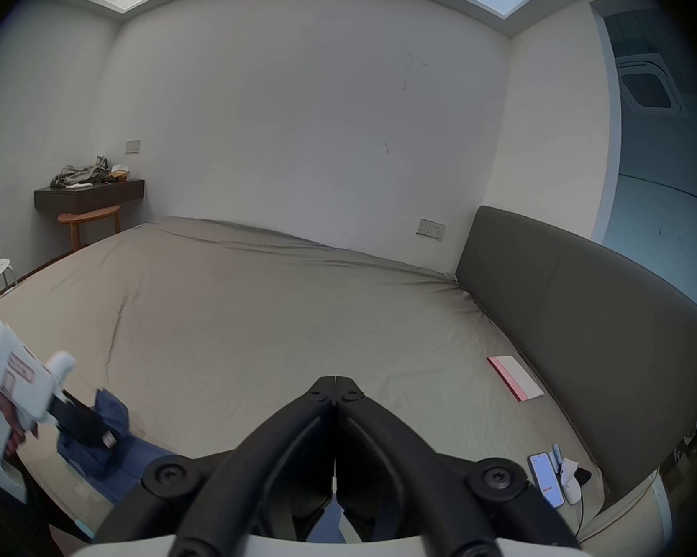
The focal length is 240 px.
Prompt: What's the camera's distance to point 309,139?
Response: Looks like 1.178 m.

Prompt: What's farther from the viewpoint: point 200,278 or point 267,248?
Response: I'd go with point 267,248.

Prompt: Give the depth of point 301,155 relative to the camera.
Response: Somewhere near 1.215 m.

